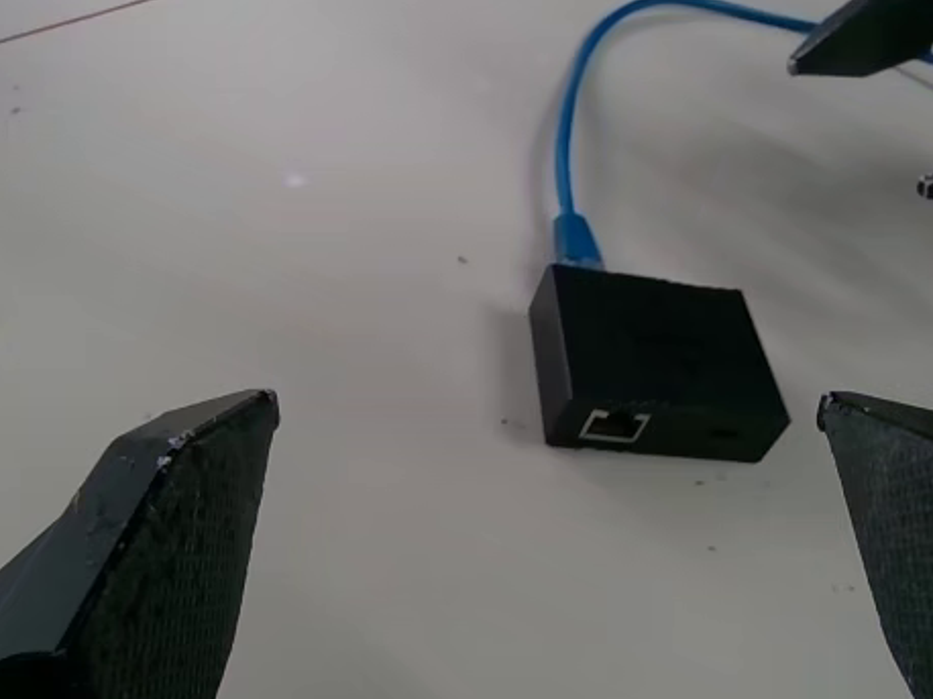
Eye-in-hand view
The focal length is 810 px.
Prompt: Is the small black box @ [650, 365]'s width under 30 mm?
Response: No

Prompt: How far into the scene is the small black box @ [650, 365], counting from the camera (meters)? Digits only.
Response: 0.181

